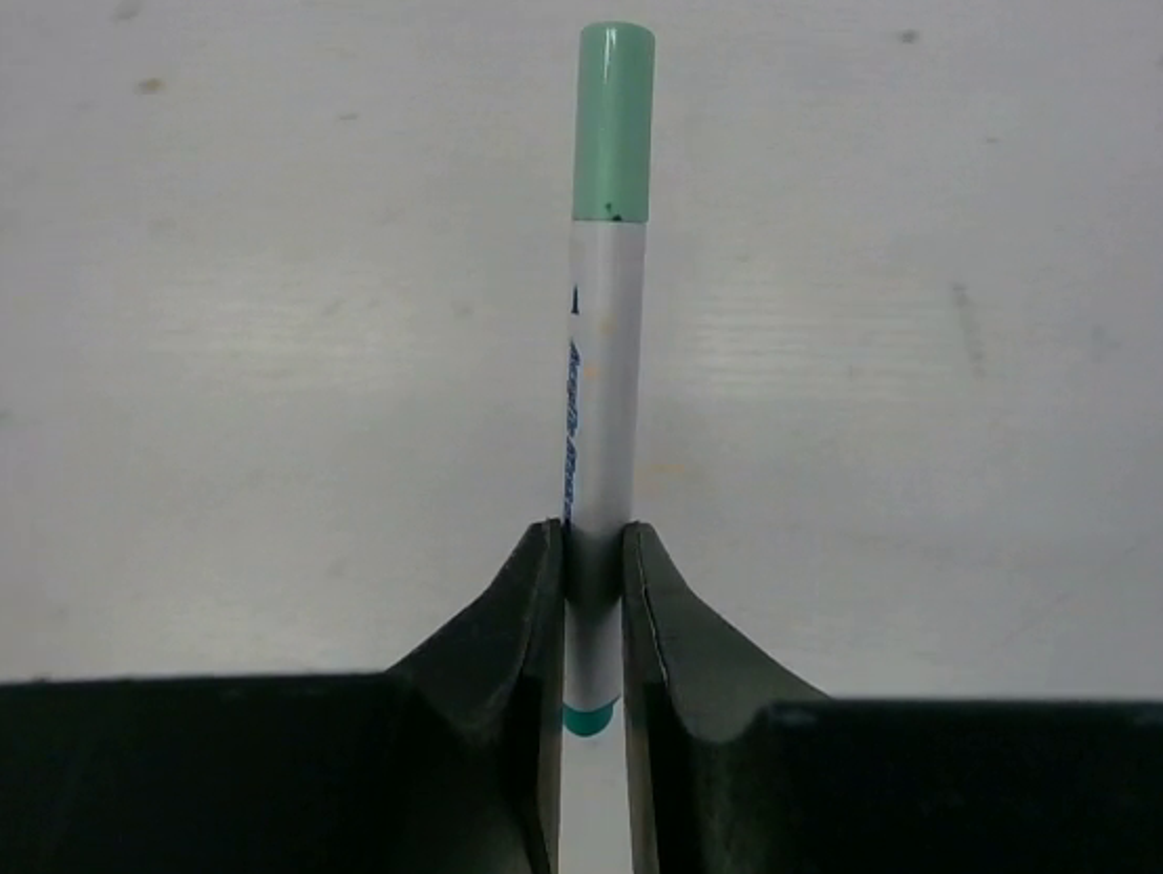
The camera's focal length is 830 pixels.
The overall length of the green cap works out to 30 millimetres.
Width-wise, the green cap comes in at 12 millimetres.
As the crow flies, the pen located at <599, 377> to the white desk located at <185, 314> is 205 millimetres.
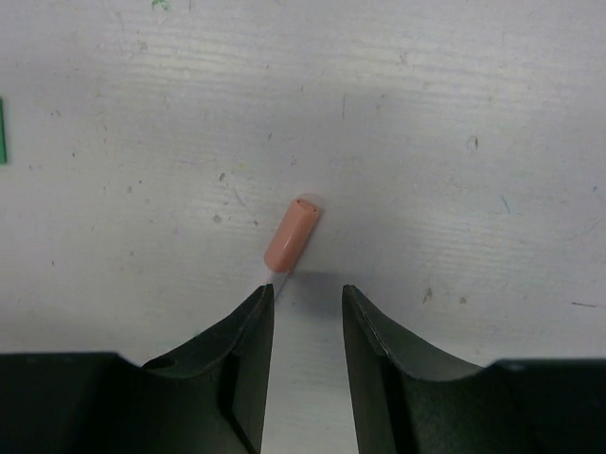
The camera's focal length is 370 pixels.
The overall length of the orange cap works out to 34 millimetres.
Width-wise, the orange cap comes in at 14 millimetres.
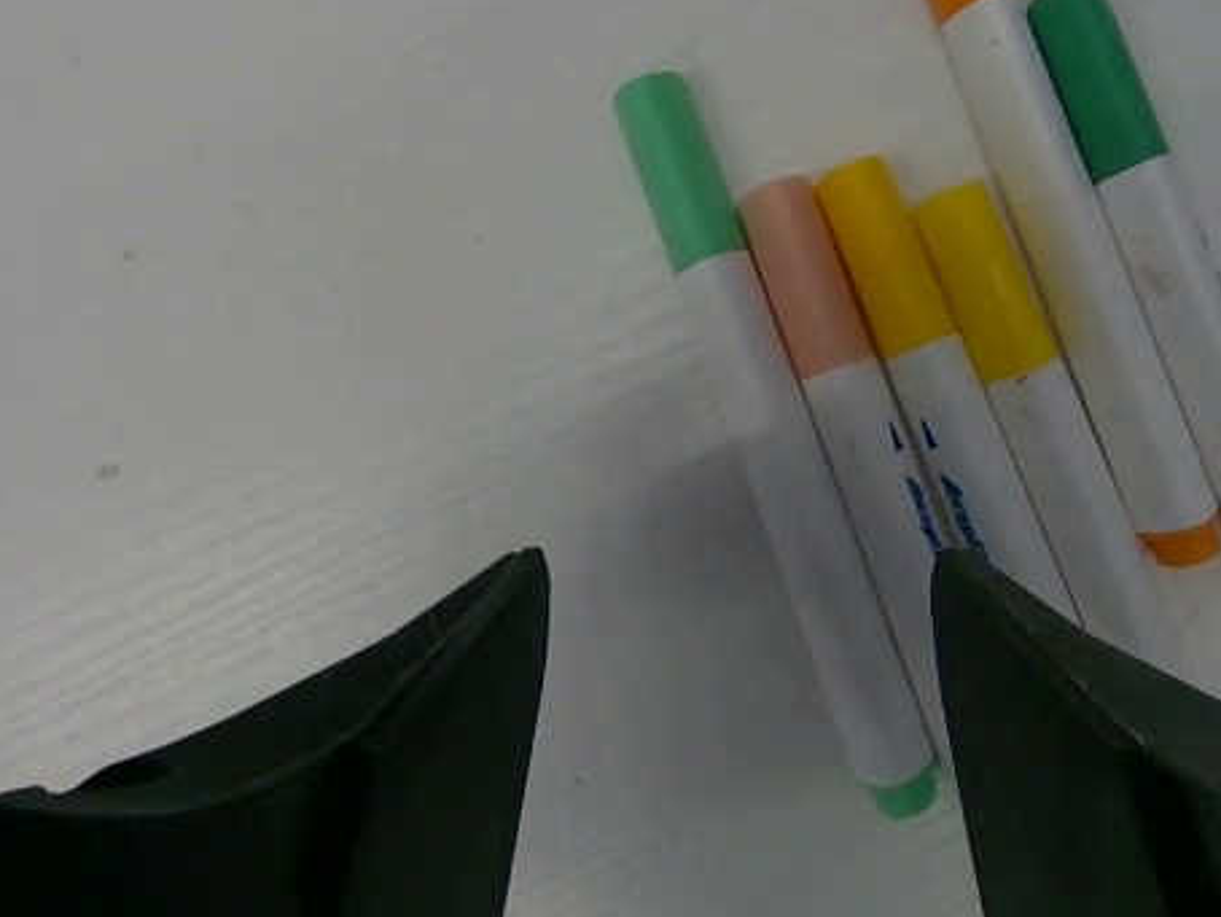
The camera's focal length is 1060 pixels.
The overall length of the light green cap located at <657, 135> works out to 29 millimetres.
Width-wise, the light green cap located at <657, 135> comes in at 12 millimetres.
